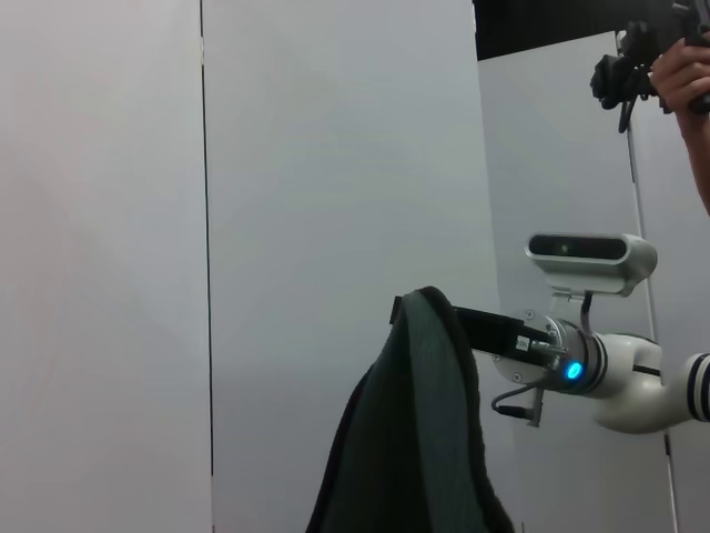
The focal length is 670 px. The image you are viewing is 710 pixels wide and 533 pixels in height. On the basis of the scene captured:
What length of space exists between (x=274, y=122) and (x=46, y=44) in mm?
299

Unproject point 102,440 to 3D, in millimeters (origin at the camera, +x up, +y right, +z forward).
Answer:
(-154, -221, 616)

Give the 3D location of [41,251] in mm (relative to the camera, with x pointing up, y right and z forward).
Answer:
(15, -252, 561)

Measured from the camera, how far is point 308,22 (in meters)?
0.846

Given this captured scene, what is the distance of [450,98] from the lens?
0.808 metres

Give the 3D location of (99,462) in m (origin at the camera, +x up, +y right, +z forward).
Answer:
(-0.172, -0.221, 0.608)

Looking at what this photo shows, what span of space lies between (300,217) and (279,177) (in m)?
0.057

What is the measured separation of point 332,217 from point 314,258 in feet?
0.178

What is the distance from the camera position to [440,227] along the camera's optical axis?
2.624ft

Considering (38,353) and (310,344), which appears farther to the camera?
(310,344)

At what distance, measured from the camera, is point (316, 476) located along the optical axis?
2.601ft

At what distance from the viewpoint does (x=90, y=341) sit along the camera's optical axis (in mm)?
612

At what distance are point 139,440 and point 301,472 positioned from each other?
20.8 cm

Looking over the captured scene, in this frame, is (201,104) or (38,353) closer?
(38,353)

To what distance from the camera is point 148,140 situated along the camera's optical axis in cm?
73.0

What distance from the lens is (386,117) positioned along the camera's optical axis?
81.7 centimetres

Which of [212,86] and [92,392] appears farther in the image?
[212,86]

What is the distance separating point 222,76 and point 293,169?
0.153 meters

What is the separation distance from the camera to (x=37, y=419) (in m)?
0.541

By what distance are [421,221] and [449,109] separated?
0.138 m

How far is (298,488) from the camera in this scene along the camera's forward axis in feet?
2.600
